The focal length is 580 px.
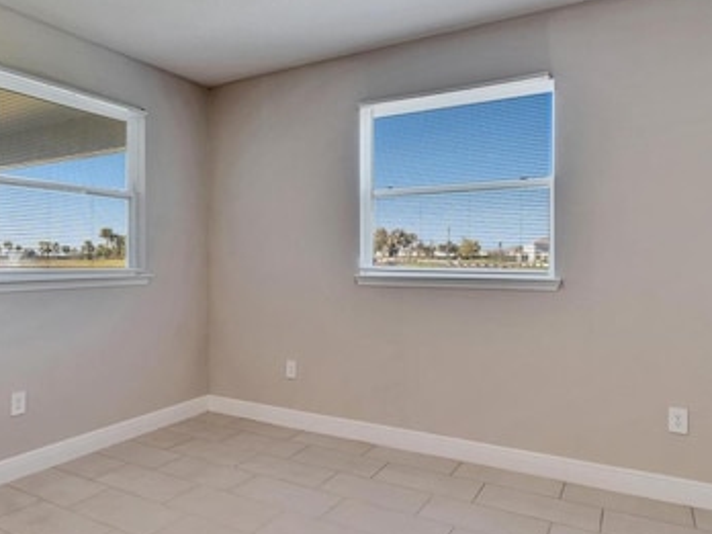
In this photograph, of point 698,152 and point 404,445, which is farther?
point 404,445

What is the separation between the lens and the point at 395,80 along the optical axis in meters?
3.55

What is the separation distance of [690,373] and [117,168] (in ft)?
11.0

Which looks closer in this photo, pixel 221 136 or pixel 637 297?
pixel 637 297

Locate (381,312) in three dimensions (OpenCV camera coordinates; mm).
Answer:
(145, 274, 3641)

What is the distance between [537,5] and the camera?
119 inches

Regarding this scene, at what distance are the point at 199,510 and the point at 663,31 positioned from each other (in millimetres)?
3115

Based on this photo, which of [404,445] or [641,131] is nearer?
[641,131]

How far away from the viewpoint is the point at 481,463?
131 inches

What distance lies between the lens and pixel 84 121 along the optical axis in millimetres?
3365

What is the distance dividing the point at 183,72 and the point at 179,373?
83.1 inches

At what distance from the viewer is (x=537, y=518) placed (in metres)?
2.69

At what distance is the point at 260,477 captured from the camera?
305 centimetres

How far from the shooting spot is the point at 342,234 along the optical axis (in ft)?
12.4

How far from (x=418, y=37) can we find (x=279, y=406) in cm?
255

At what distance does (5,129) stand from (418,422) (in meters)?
2.82

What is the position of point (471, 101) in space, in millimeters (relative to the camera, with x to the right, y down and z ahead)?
(658, -967, 3405)

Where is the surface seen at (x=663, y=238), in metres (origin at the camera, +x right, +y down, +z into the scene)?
(1.45, -0.14, 2.89)

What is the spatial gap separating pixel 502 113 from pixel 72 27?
2.47 m

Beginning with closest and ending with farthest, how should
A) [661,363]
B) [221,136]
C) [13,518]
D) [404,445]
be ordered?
[13,518], [661,363], [404,445], [221,136]

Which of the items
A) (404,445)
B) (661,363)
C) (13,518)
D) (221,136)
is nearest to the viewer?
(13,518)

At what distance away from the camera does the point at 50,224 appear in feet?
10.3

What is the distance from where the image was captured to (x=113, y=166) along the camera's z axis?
3.57 metres
